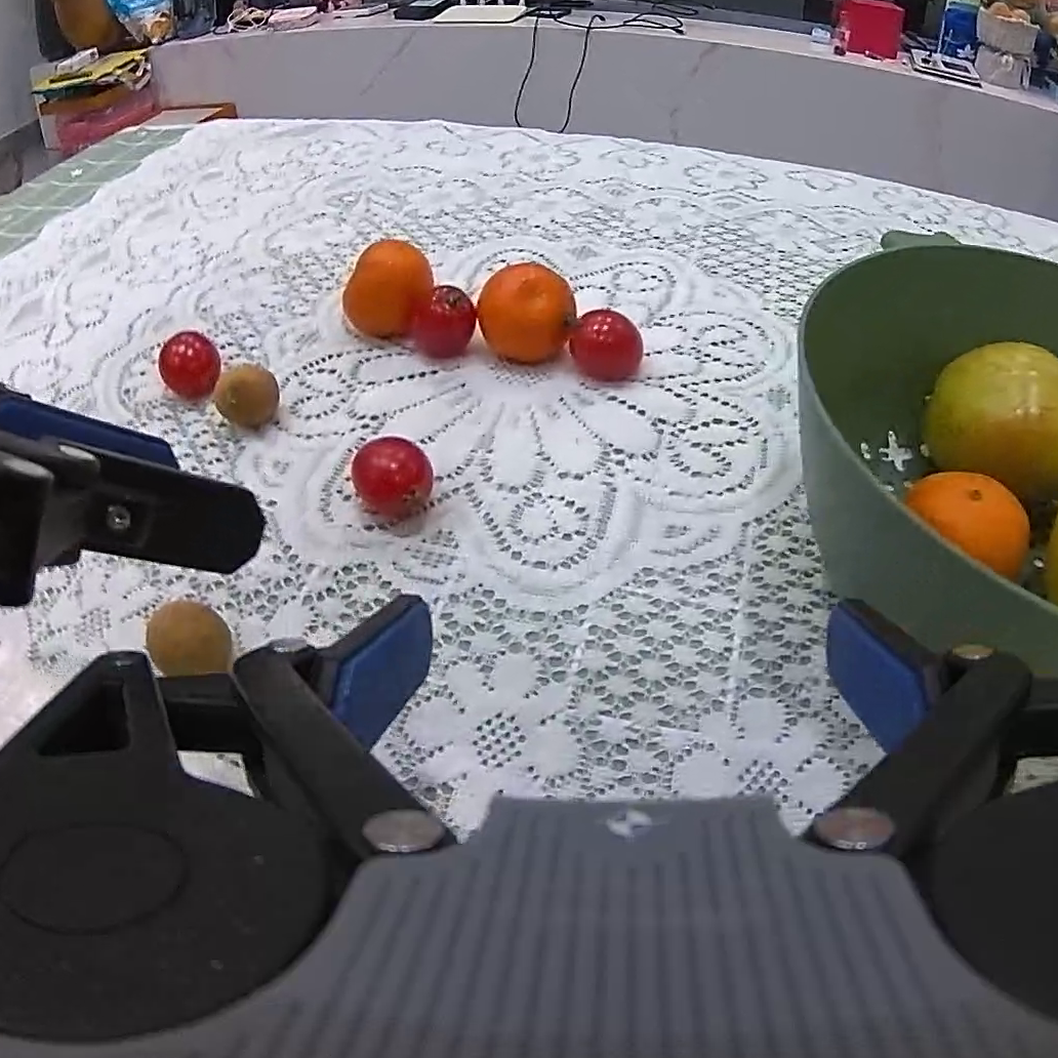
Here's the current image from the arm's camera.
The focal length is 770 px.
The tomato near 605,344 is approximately 3.1 cm in width.
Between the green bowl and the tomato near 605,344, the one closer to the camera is the green bowl.
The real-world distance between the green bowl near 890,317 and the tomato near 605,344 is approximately 11.7 cm.
